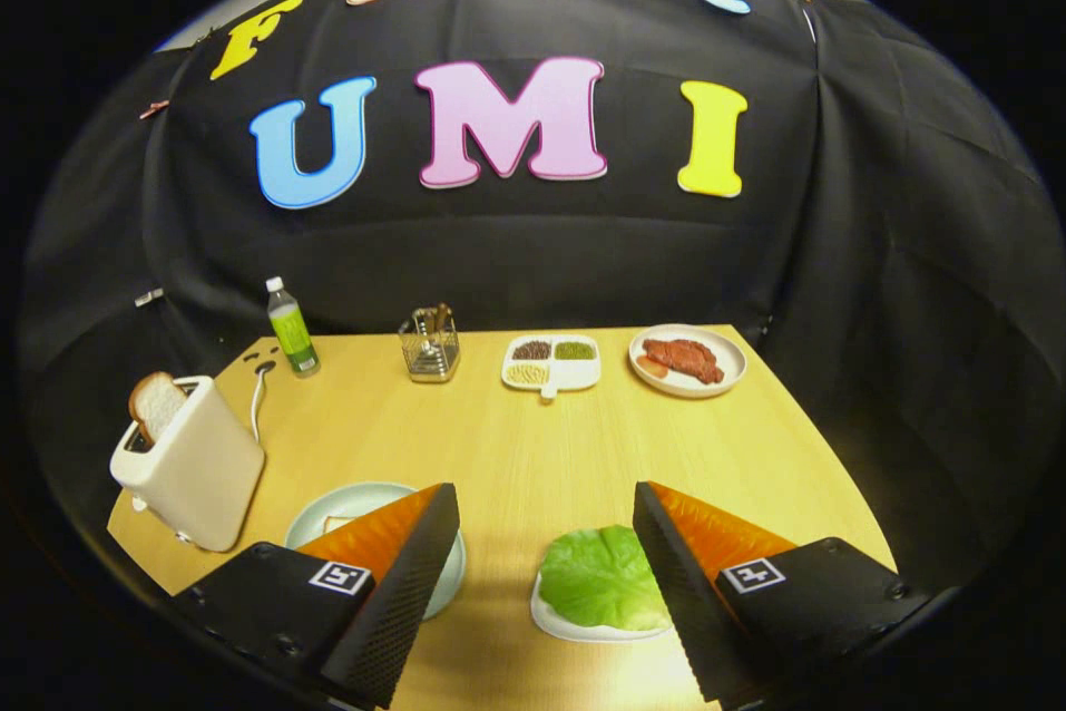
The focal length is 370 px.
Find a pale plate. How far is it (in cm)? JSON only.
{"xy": [680, 385], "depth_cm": 52.5}
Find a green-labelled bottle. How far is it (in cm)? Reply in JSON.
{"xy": [283, 312], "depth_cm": 53.2}
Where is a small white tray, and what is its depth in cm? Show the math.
Position in the image: (575, 373)
Opposite edges: (501, 367), (600, 367)
Apparent size = 600 - 501 = 99 px
Actual size ≈ 16.1 cm
Depth = focal length · actual size / apparent size = 370 · 16.1 / 99 = 60.2 cm
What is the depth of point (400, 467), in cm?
41.2
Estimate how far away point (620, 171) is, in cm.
63.1
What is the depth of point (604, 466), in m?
0.409
